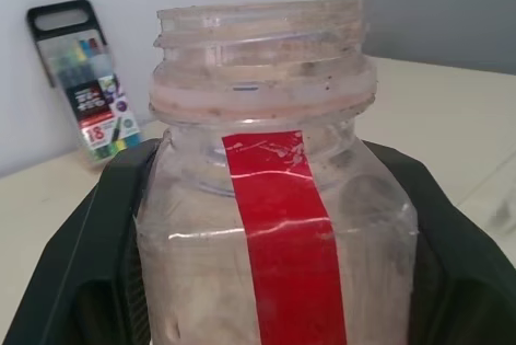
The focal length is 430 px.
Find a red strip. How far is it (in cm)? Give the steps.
Pixel: (293, 252)
Edge pixels: (251, 261), (335, 245)
Size in pixels = √((335 - 251)² + (261 - 245)²) = 86 px
Actual size ≈ 1.2 cm
Depth = focal length × actual size / size in pixels = 430 × 1.2 / 86 = 6.0 cm
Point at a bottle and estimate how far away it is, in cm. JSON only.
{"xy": [276, 230], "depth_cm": 6.0}
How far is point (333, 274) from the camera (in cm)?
6.0
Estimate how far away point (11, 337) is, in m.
0.057
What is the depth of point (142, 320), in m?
0.067
